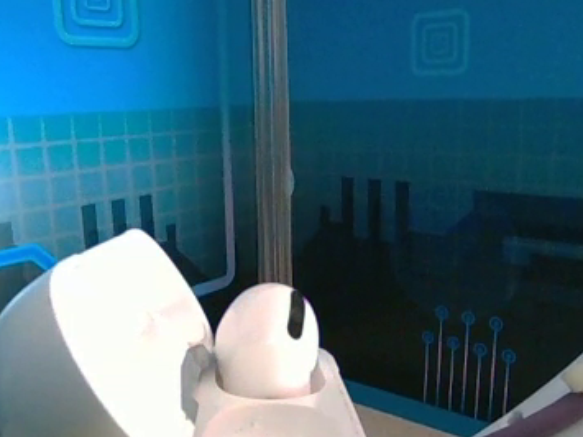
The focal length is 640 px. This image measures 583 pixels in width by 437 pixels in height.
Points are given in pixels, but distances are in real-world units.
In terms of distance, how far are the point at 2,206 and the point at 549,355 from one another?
64.8 cm

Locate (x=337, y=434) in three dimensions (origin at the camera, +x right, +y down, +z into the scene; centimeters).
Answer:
(0.5, 2.2, 6.5)

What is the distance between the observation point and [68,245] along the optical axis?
730mm

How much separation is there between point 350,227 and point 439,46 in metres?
0.271

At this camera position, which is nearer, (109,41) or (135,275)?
(135,275)

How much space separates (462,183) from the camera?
31.67 inches

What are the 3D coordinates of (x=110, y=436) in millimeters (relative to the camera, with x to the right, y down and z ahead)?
(-14, 17, 49)

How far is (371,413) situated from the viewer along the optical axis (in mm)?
842

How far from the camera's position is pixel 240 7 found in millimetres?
908

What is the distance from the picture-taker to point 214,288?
3.034 ft

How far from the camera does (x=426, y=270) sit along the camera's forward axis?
2.801ft

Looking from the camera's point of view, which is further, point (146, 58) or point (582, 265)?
point (146, 58)

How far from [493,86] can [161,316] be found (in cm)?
74.7

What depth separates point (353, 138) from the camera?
0.891m

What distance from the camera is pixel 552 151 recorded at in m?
0.734

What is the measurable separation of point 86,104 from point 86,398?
0.735 metres

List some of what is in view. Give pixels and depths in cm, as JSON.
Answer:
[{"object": "case lid", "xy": [86, 362], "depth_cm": 4.9}]

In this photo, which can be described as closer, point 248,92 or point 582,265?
point 582,265
